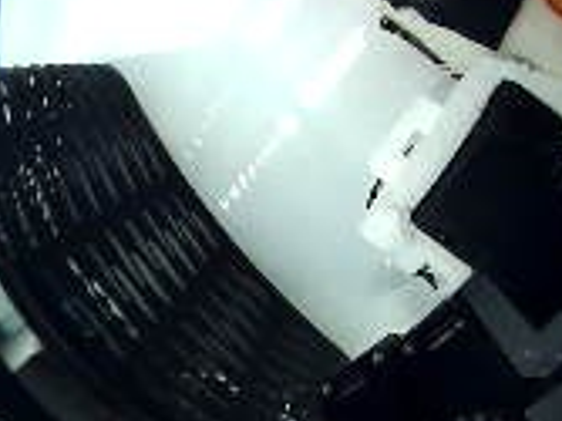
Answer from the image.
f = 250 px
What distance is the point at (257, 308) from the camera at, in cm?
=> 11.8 centimetres.
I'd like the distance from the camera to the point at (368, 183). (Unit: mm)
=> 85 millimetres.
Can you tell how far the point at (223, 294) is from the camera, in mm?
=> 109 millimetres.
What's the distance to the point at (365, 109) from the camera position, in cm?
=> 7.2 centimetres.
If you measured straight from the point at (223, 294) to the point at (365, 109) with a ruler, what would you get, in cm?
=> 9.1 centimetres.
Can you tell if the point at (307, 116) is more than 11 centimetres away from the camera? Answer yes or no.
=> No.
